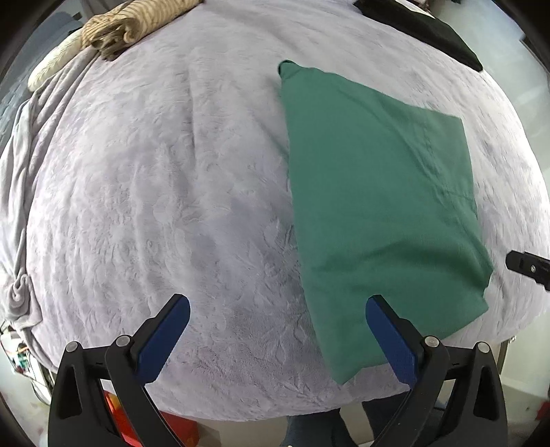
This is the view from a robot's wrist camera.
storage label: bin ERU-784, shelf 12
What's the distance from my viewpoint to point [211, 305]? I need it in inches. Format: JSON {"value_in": 9.0}
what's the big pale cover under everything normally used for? it's used to cover a bed and keep someone warm.
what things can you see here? green garment, grey bed cover, tan folded cloth, black item, gripper fingers
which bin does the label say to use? ERU-784
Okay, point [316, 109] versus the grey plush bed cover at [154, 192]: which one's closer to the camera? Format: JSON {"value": "point [316, 109]"}
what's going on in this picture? a green piece of clothing is laid out on a pale grey bed cover, with black and blue gripper fingers at the bottom edge of the view.
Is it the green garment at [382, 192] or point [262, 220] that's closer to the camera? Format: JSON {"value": "green garment at [382, 192]"}
